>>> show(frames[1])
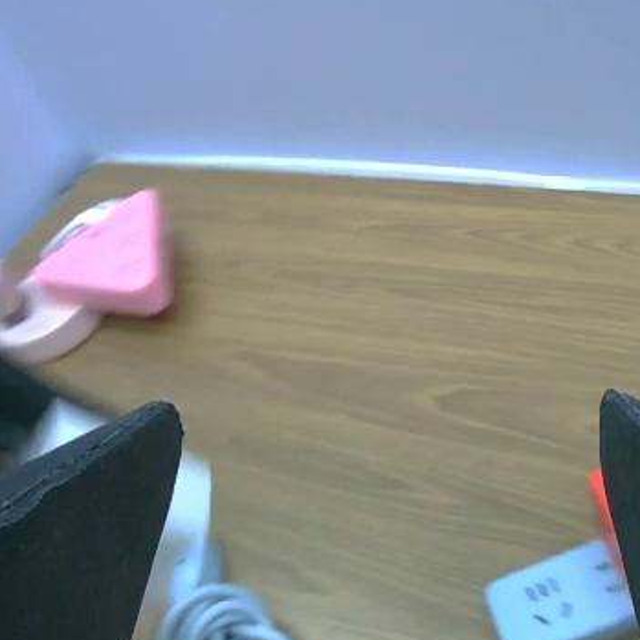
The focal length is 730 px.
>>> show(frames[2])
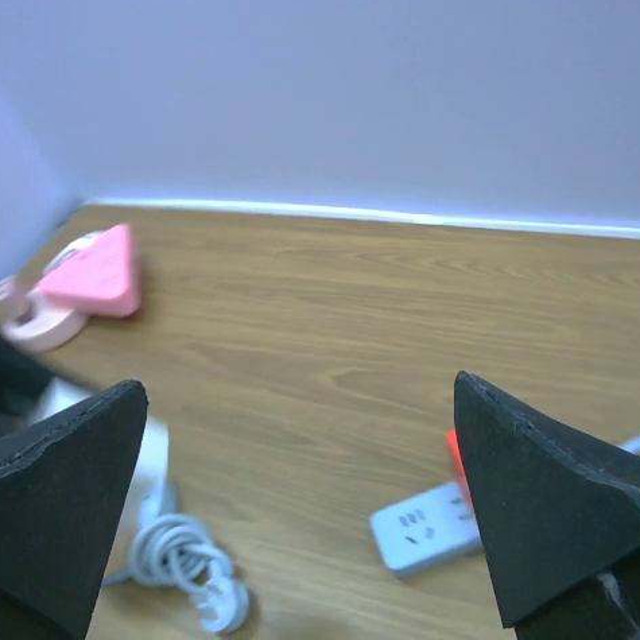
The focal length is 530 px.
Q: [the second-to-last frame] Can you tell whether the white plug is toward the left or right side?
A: Right.
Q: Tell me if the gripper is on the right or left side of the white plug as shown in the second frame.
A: Left.
